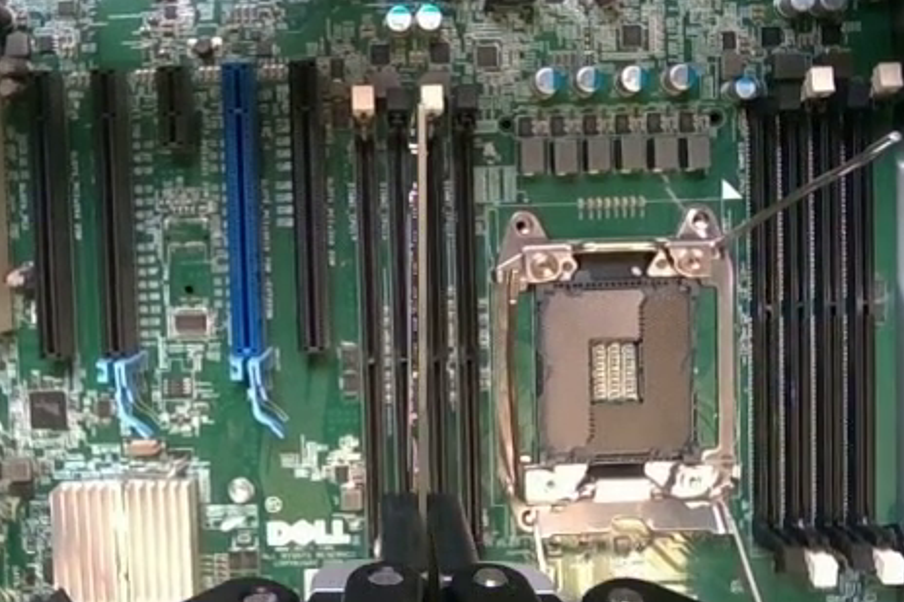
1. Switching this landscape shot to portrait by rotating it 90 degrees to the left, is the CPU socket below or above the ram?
Above.
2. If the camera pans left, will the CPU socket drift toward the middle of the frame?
No.
